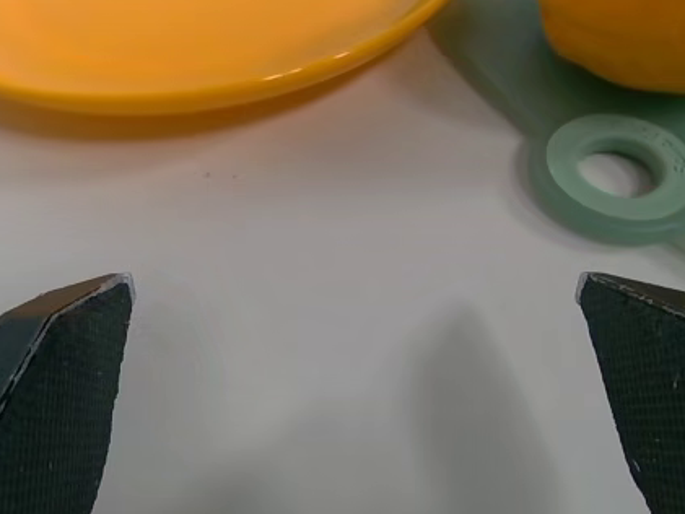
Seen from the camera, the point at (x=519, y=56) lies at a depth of 190 mm.
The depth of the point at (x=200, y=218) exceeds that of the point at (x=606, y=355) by 59 mm.
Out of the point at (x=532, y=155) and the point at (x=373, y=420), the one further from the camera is the point at (x=532, y=155).
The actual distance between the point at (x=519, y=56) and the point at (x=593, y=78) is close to 22 mm.
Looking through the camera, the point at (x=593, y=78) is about 184 mm away.
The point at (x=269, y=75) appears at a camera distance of 164 mm.
